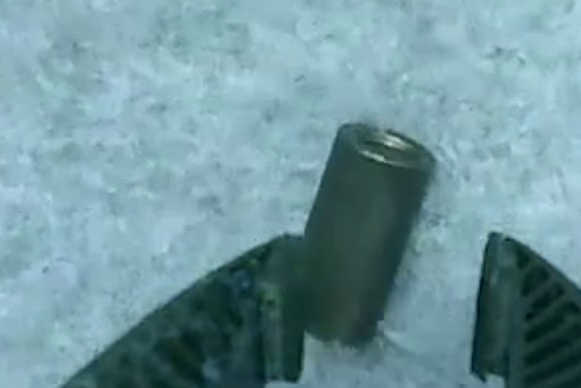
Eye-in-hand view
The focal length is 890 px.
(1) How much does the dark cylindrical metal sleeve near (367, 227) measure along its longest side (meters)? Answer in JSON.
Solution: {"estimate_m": 0.037}
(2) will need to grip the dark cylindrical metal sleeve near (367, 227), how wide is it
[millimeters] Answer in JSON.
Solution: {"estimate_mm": 17}
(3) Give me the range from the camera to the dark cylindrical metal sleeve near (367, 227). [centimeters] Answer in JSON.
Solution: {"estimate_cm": 14.8}
